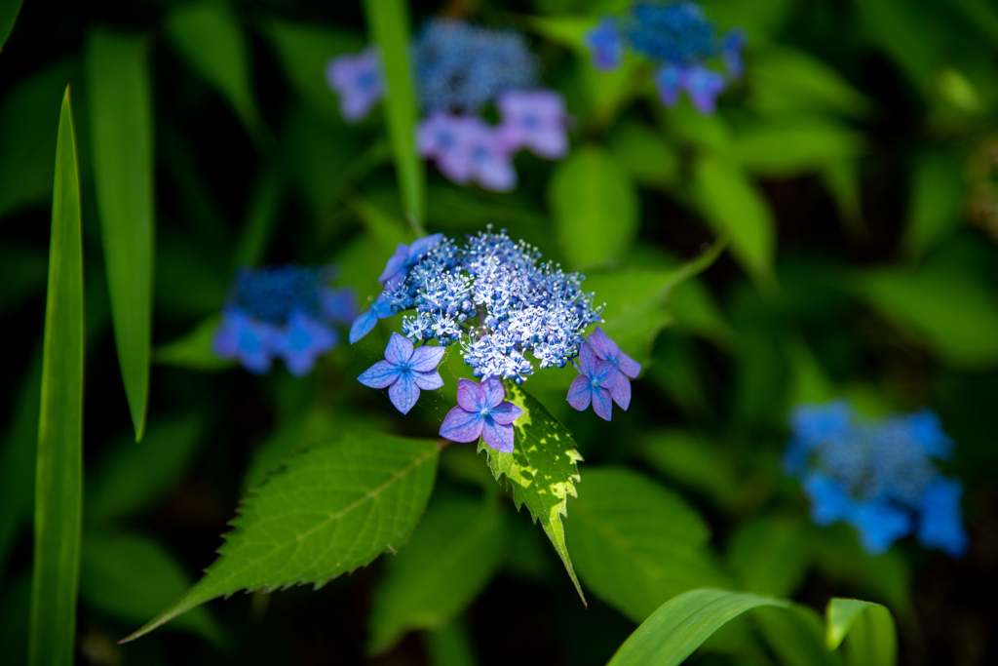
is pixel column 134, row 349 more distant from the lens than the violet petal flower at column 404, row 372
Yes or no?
yes
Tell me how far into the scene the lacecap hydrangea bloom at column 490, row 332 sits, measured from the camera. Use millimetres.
214 mm
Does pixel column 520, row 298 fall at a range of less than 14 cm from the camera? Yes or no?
no
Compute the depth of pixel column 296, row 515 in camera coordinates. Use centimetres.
23 cm
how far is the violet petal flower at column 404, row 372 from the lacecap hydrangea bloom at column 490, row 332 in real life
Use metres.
0.03 m
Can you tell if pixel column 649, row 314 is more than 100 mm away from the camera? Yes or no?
yes
